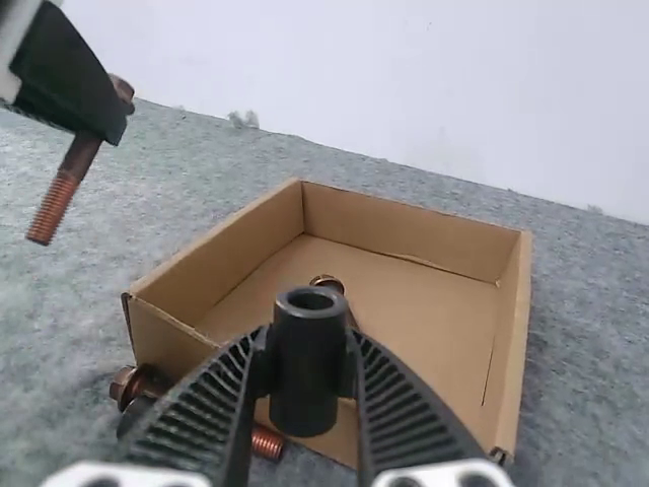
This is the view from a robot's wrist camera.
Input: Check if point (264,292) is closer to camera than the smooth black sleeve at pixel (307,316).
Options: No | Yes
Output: No
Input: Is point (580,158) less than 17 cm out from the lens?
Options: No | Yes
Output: No
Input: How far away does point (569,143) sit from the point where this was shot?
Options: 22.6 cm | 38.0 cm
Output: 38.0 cm
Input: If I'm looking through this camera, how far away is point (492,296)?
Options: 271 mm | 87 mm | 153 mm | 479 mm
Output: 271 mm
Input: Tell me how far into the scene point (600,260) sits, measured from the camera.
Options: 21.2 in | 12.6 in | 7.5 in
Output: 12.6 in
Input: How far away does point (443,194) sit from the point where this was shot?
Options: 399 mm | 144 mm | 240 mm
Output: 399 mm
